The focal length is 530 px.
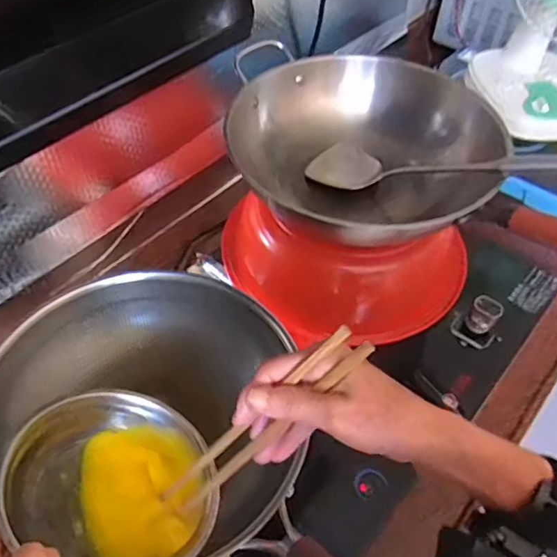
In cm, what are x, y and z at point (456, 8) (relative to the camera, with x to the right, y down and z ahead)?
(37.7, -57.3, 118.1)

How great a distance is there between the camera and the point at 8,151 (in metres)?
0.623

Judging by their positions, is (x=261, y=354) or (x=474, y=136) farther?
(x=474, y=136)

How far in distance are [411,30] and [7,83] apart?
85.5 centimetres

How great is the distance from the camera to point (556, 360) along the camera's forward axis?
72.5 cm

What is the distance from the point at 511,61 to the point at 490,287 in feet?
1.442

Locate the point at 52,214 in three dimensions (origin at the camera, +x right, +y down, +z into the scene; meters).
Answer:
(-0.294, -0.082, 0.674)

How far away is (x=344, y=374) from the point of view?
0.315 m

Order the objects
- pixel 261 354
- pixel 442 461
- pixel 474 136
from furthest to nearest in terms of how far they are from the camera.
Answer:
pixel 474 136 > pixel 261 354 > pixel 442 461

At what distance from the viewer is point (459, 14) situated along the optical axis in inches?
46.44

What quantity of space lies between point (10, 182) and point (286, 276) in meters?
0.456

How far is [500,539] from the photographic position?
316 millimetres

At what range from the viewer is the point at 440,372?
3.015 ft

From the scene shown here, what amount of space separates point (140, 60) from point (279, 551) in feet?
2.293

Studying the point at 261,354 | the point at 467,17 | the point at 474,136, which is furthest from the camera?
the point at 467,17

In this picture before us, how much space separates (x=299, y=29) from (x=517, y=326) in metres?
0.594

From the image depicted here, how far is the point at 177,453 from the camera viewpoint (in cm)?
43.8

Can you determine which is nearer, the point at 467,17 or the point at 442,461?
the point at 442,461

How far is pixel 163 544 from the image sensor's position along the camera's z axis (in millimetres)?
369

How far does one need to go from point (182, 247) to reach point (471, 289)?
68.0 centimetres

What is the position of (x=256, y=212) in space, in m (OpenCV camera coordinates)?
(-0.032, -0.088, 0.725)

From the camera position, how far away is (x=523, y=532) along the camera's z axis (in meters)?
0.320

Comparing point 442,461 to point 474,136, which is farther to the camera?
point 474,136
